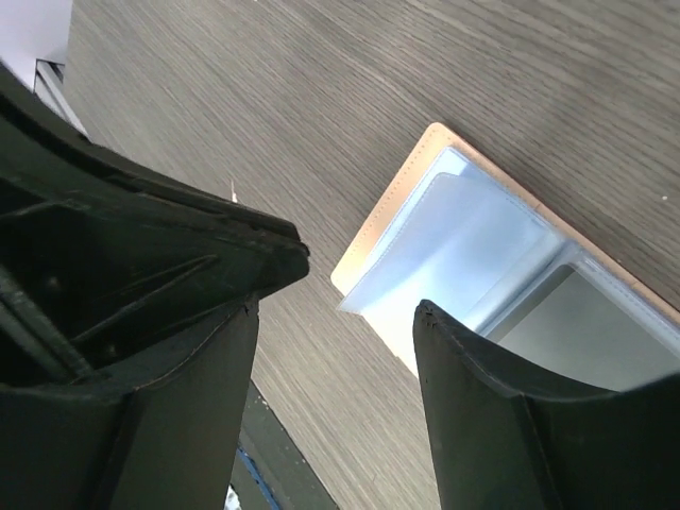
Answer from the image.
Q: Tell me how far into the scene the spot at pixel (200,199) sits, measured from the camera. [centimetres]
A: 14.7 cm.
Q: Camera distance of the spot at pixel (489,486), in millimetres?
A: 74 mm.
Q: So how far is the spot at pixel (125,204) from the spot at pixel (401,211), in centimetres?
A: 11.9 cm.
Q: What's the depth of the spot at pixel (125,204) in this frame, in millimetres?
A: 118 mm.
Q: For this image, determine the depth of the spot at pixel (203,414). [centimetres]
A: 9.1 cm.
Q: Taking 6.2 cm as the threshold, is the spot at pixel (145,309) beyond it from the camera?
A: Yes.
